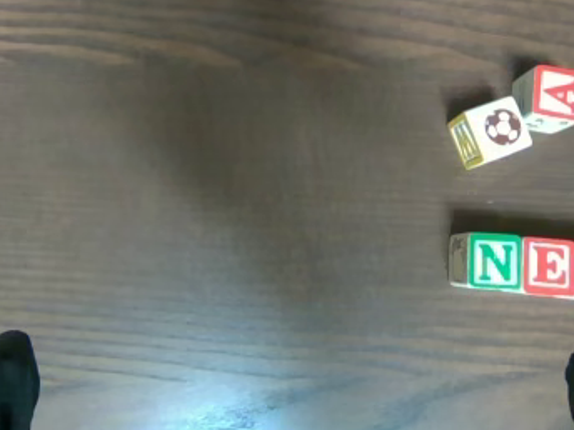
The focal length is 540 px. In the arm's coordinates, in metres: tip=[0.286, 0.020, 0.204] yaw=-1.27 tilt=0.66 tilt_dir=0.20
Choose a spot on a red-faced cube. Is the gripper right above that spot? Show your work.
Red-faced cube: pixel (551, 87)
Spot straight below the gripper: (263, 306)
Gap right in the image ≈ 0.159 m
Gap up in the image ≈ 0.122 m
Image right, in the arm's axes = (cos(yaw), sin(yaw)) = (cos(-1.27), sin(-1.27)) = (0.296, -0.955)
Image up, in the arm's axes = (-sin(yaw), cos(yaw)) = (0.955, 0.296)
Move = gap right * image right + gap up * image up = 0.159 * (0.296, -0.955) + 0.122 * (0.955, 0.296) = (0.164, -0.116) m
Goal = tip + move = (0.286, 0.020) + (0.164, -0.116) = (0.450, -0.096) m
Distance to move = sqrt(0.164^2 + (-0.116)^2) = 0.201 m
Lined up (within 0.02 m)? 0.201 >= 0.02, so no
